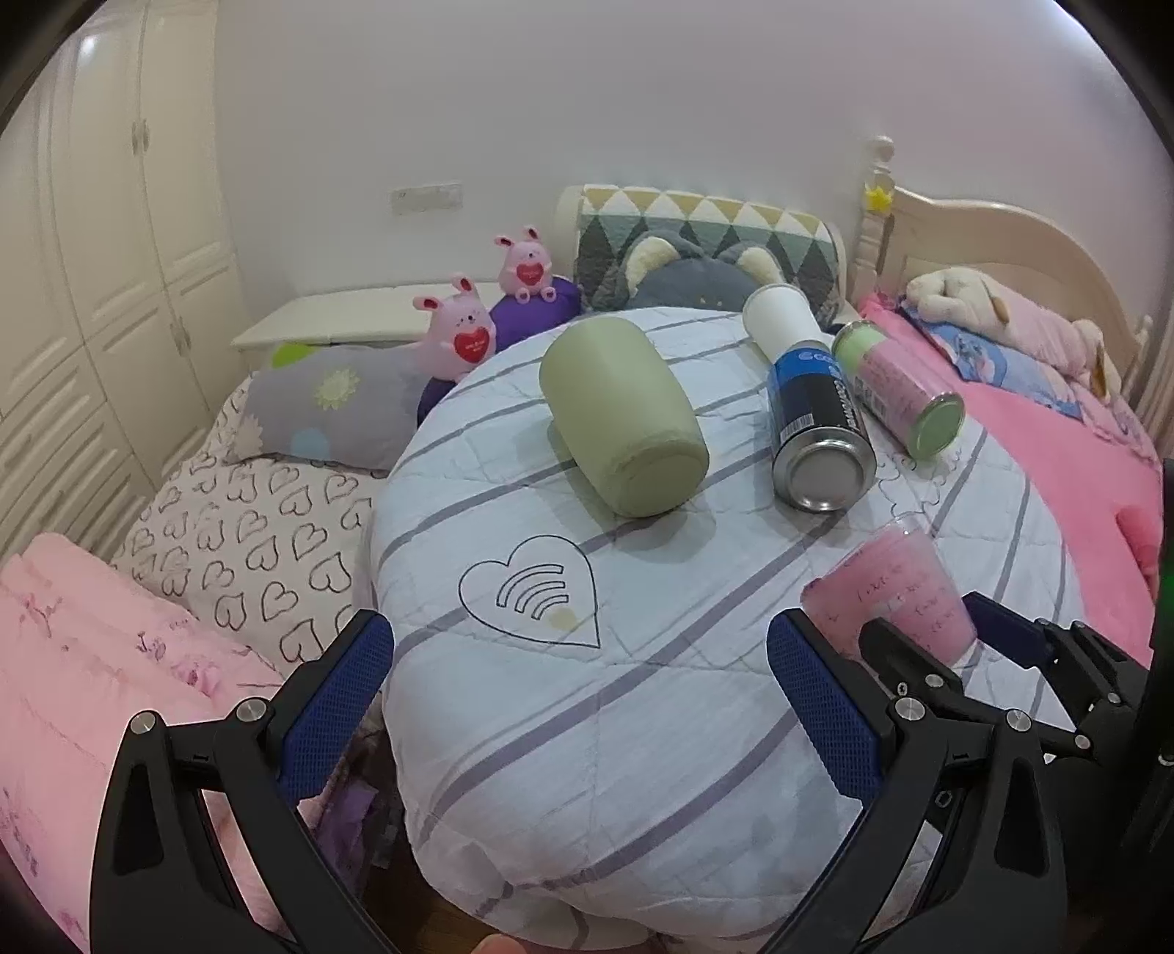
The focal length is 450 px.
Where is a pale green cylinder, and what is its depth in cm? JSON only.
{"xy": [625, 419], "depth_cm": 21.7}
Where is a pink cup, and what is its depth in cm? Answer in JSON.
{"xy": [894, 577], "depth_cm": 14.6}
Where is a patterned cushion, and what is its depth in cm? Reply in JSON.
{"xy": [613, 216], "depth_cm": 94.5}
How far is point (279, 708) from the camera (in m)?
0.064
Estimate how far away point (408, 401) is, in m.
0.891
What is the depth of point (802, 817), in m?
0.122
